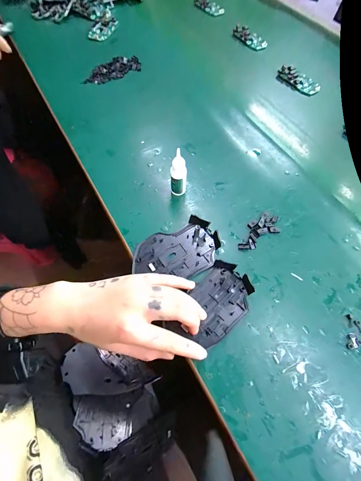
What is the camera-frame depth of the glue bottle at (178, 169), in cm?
33.2
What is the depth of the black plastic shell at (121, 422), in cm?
29.9
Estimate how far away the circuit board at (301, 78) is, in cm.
50.4
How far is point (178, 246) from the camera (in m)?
0.310
